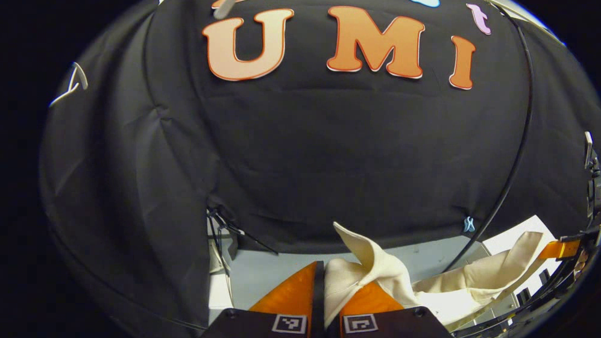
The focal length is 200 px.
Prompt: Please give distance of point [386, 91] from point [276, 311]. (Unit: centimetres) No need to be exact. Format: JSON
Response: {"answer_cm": 76}

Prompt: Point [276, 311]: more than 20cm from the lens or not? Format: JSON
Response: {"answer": false}

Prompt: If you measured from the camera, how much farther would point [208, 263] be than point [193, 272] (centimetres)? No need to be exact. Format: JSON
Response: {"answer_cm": 11}

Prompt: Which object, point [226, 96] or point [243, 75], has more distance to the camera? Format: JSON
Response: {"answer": "point [226, 96]"}

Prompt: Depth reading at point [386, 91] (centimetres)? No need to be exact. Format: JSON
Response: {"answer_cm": 62}

